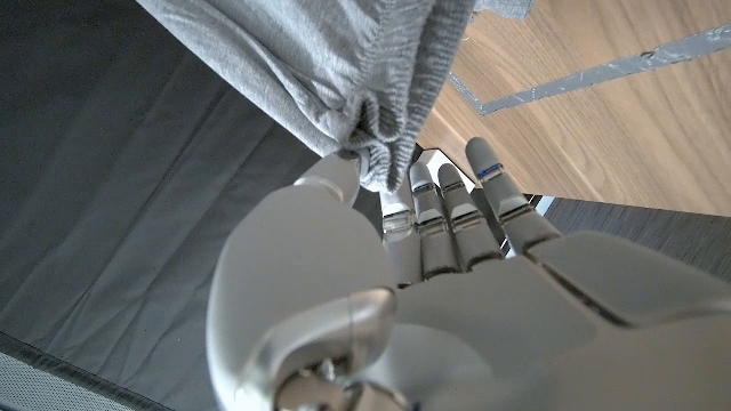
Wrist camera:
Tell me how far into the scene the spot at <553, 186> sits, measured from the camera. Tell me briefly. About 0.439 meters from the camera.
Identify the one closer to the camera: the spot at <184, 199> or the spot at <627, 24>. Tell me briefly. Going with the spot at <627, 24>.
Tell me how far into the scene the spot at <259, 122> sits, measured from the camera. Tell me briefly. Looks like 0.542 meters.
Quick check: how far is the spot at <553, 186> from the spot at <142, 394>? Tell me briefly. ~0.914 meters
